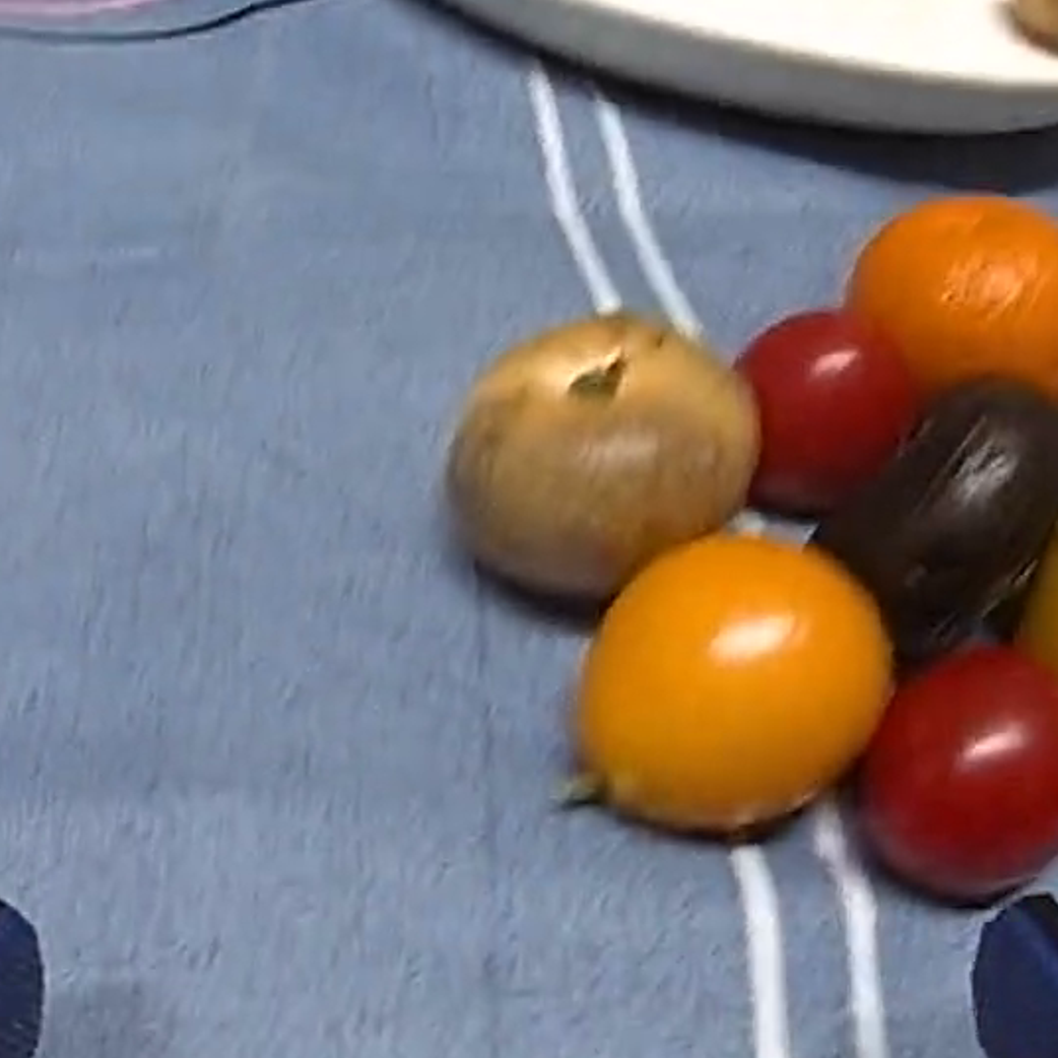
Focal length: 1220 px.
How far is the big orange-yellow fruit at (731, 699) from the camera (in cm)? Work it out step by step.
Actual size ≈ 3.6 cm
Endpoints: (700, 832), (770, 541)
Size in the image = √((770 - 700)² + (832 - 541)²) = 299 px
Depth = focal length · actual size / size in the image = 1220 · 3.6 / 299 = 14.7 cm
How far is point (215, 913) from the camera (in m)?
0.14
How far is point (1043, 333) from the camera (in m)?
0.18
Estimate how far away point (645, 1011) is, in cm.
13.5
